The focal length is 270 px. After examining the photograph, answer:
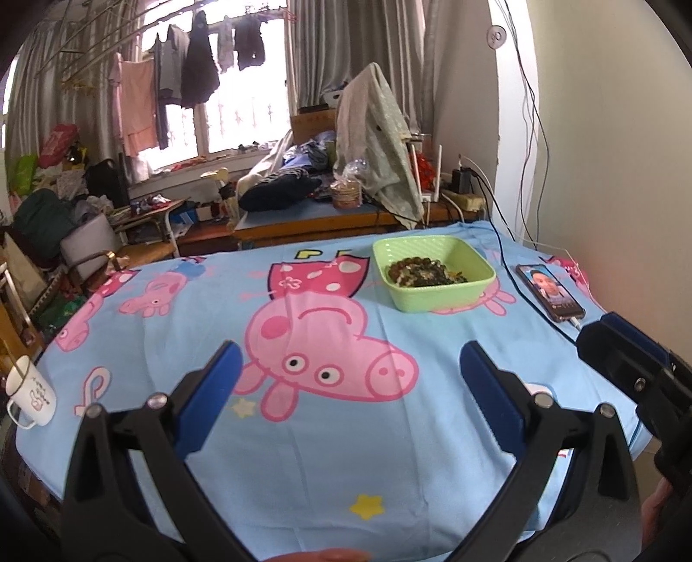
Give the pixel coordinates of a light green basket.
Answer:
[437, 301]

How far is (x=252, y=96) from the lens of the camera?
1.63 meters

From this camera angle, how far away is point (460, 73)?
59.4 cm

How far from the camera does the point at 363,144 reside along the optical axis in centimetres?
65.1

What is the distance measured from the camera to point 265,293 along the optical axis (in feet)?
1.43

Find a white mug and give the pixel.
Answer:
(30, 389)

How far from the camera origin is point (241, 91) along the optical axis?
1585mm

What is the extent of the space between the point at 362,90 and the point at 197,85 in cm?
123.5

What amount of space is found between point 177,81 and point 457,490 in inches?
76.52

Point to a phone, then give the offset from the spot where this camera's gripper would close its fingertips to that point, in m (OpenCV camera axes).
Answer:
(549, 292), offset (0.345, -0.002, 0.234)

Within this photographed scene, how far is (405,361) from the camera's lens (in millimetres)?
296

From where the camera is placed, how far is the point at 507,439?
2.37 inches

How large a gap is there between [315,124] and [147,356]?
152.5cm

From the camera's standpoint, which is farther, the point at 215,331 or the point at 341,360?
the point at 215,331

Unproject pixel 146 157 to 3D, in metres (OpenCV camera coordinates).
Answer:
(-1.616, -0.921, 1.500)

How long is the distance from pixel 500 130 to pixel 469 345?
65.9 centimetres

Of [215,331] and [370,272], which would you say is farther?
[370,272]

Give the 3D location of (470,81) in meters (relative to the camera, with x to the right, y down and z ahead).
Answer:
(0.347, -0.552, 0.563)

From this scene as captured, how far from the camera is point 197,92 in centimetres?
114.0

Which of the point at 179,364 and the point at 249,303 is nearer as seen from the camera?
the point at 179,364
